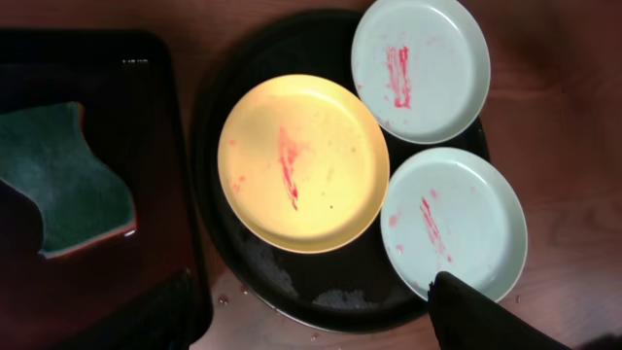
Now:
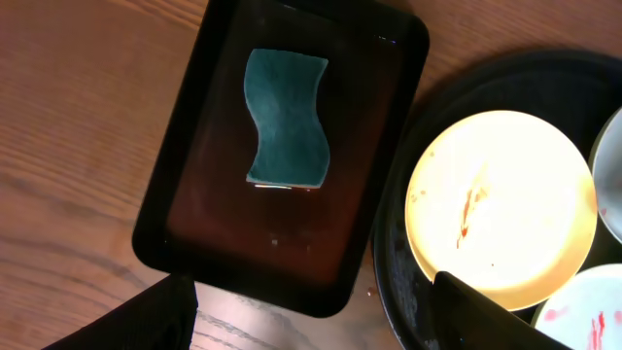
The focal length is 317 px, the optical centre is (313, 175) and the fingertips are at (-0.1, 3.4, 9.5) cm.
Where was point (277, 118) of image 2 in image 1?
[45, 180]
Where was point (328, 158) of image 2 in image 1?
[128, 192]
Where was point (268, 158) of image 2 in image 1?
[58, 224]
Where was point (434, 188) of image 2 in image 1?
[250, 169]
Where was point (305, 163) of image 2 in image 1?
[103, 208]
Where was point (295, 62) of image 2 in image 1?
[38, 117]
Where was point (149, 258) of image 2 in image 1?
out of view
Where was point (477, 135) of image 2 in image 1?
[260, 106]
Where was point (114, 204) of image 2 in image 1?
out of view
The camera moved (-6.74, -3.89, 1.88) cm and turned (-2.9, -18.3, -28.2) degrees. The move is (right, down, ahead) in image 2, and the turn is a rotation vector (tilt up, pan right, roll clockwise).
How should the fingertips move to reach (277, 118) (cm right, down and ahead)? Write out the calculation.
In image 1: (45, 180)
Lens distortion: small
With the camera's turn undone = (45, 180) rotated by (2.9, 18.3, 28.2) degrees = (208, 80)
Disparity in x = 208 - 277 = -69 px
Pixels from centre = 208 - 313 = -105 px
Depth = (focal length × move right - pixels from centre × move ahead) / disparity = (317 × (-6.74) - (-105) × 1.88) / (-69) = (-2136.58 - (-197.4)) / (-69) = -1939.18 / (-69) = 28.1 cm
Right of the camera = (x - centre x) × depth / focal length = (277 - 313) × 28.1 / 317 = -3.2 cm
Down from the camera = (y - centre y) × depth / focal length = (118 - 175) × 28.1 / 317 = -5.1 cm
From the fingertips = (right, down, depth) - fingertips = (-3.2, -5.1, 28.1) - (-0.1, 3.4, 9.5) = (-3.1, -8.5, 18.6) cm
Between the fingers? no
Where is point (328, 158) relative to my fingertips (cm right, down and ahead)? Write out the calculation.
In image 1: (128, 192)
Lens distortion: small
With the camera's turn undone = (128, 192) rotated by (2.9, 18.3, 28.2) degrees = (257, 119)
Disparity in x = 257 - 328 = -71 px
Pixels from centre = 257 - 313 = -56 px
Depth = (focal length × move right - pixels from centre × move ahead) / disparity = (317 × (-6.74) - (-56) × 1.88) / (-71) = (-2136.58 - (-105.28)) / (-71) = -2031.3 / (-71) = 28.6 cm
Right of the camera = (x - centre x) × depth / focal length = (328 - 313) × 28.6 / 317 = 1.4 cm
Down from the camera = (y - centre y) × depth / focal length = (158 - 175) × 28.6 / 317 = -1.5 cm
From the fingertips = (right, down, depth) - fingertips = (1.4, -1.5, 28.6) - (-0.1, 3.4, 9.5) = (1.5, -4.9, 19.1) cm
Between the fingers? no
